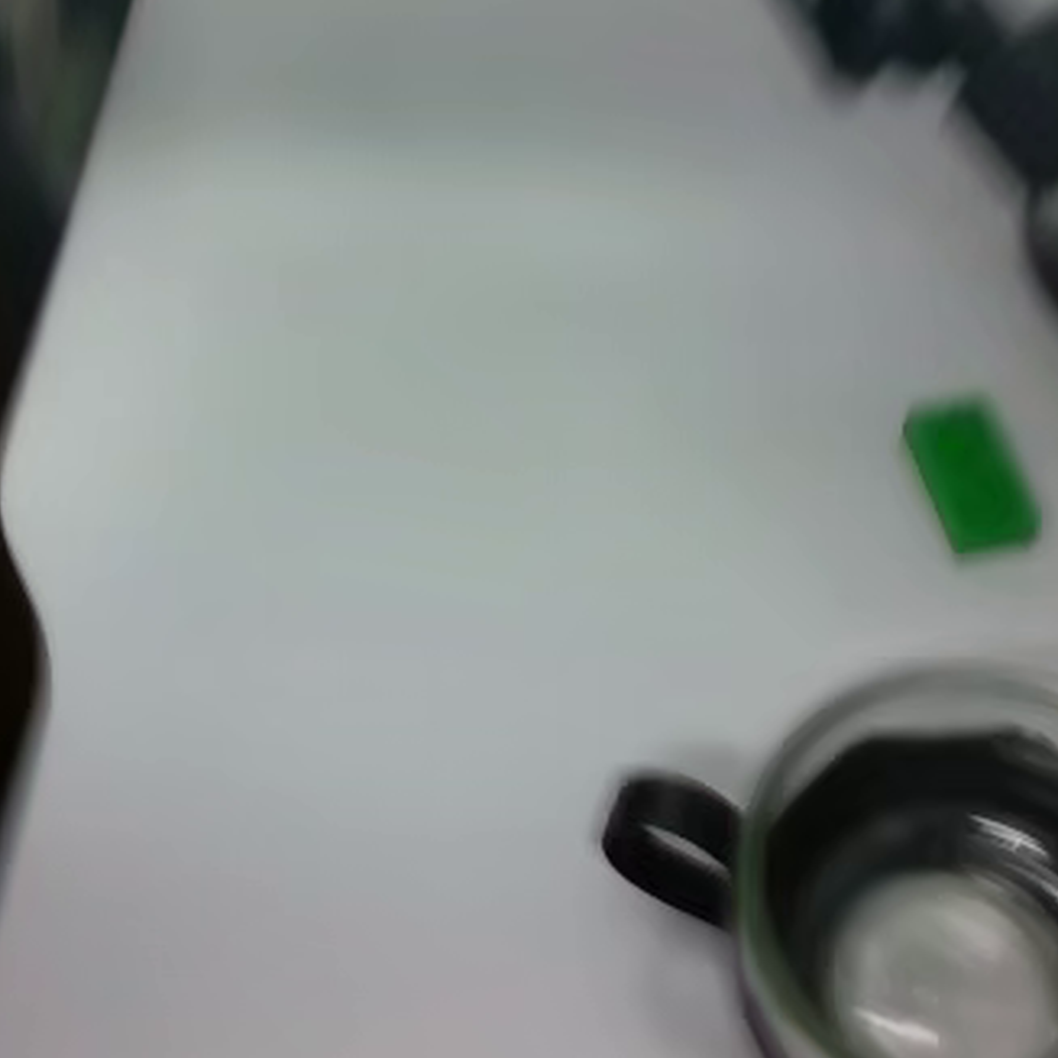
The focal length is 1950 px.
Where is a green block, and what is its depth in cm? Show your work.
Pixel: (969, 477)
Edges: (927, 498), (1015, 457)
Size in pixels = sqrt((1015 - 927)^2 + (498 - 457)^2) = 97 px
Physical size: about 2.0 cm
Distance from the camera = focal length * physical size / size in pixels = 1950 * 2.0 / 97 = 40.2 cm
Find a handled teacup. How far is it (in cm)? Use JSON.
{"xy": [969, 946], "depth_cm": 34.4}
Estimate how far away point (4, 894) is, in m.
0.374
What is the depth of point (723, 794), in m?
0.367
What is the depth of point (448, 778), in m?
0.376
